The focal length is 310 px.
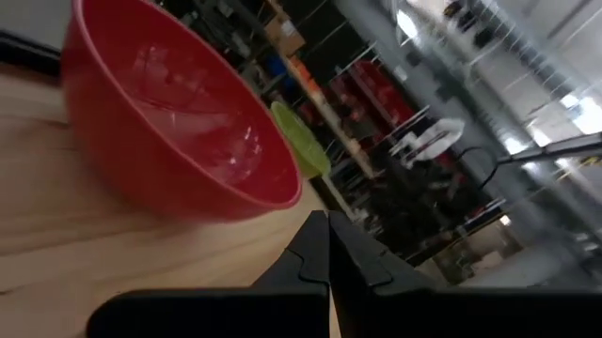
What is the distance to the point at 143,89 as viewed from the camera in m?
0.323

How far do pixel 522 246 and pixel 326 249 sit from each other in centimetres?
515.4

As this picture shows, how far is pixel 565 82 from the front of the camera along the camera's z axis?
2.894m

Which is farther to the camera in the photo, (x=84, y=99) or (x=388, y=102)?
(x=388, y=102)

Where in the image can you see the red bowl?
(180, 141)

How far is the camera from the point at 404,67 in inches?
175.09

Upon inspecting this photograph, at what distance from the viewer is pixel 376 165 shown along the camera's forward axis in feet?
10.600

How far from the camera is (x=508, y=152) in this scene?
3.948m

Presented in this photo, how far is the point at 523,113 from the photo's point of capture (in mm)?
3407

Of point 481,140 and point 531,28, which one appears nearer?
point 531,28

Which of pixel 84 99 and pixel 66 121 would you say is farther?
pixel 66 121

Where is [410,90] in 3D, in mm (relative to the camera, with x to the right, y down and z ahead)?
(1548, -1182, 4389)

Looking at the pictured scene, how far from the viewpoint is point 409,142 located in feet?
8.439

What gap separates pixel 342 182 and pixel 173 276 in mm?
3444

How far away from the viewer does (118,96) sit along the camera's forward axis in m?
0.184

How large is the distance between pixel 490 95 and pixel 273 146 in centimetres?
430.9

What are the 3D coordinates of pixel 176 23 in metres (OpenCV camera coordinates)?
(-0.137, -0.161, 0.325)

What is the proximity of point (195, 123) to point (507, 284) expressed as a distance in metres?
4.998
